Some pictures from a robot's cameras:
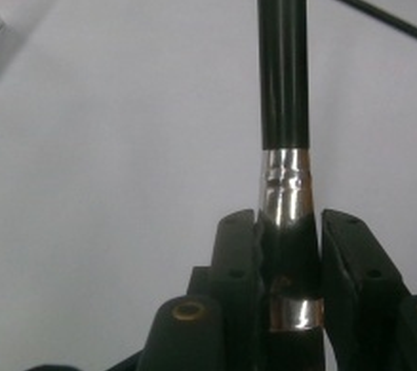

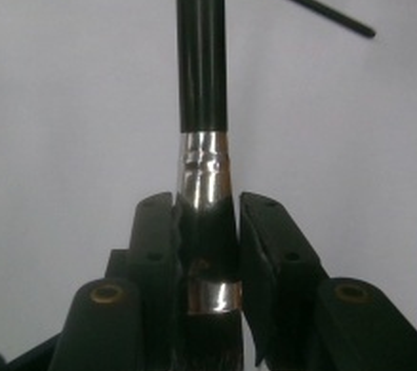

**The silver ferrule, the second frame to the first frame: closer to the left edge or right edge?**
Right edge.

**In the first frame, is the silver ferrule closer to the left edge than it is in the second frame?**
No.

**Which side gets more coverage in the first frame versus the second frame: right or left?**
Left.

